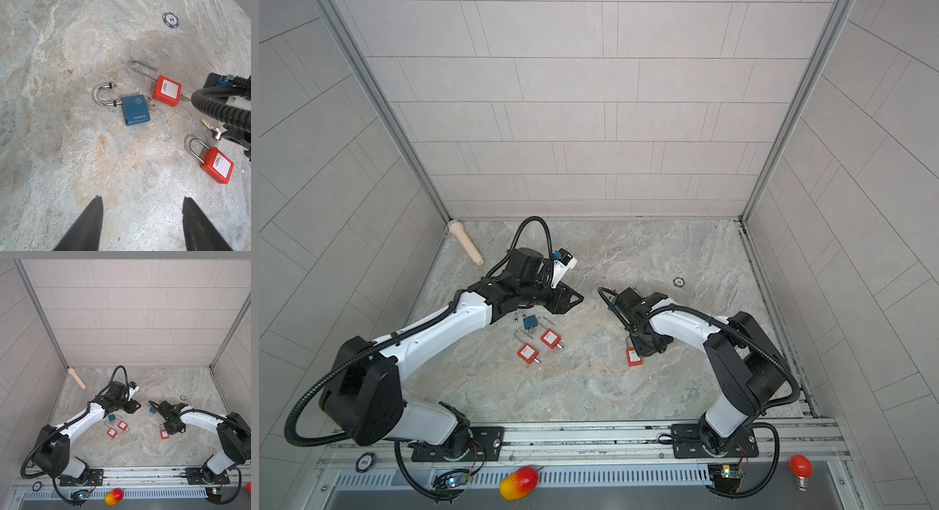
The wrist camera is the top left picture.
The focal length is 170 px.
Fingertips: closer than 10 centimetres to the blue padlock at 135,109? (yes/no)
no
